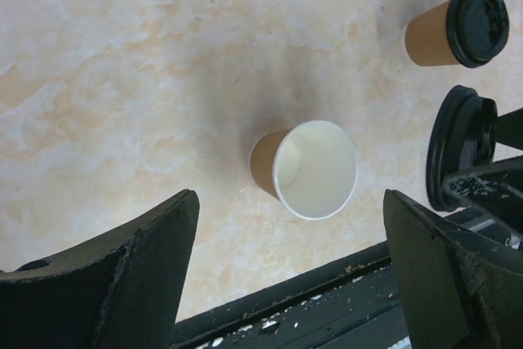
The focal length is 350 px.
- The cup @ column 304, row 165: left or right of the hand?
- Right.
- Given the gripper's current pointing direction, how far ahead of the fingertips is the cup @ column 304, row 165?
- Around 16.3 cm.
